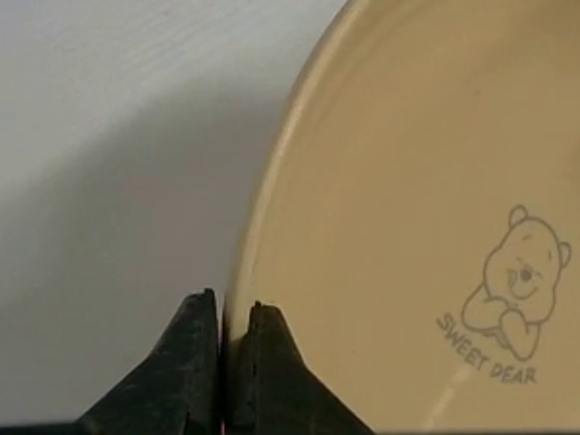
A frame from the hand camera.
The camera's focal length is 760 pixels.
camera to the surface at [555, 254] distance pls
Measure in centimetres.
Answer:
~20.4 cm.
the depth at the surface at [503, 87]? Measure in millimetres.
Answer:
~183 mm.
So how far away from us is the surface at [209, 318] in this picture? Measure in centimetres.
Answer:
~12.9 cm.
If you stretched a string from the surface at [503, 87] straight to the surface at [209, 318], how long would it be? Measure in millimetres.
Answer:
~98 mm.
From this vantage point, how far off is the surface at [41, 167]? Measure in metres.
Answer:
~0.300 m.
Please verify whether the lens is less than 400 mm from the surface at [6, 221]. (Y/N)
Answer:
Y.
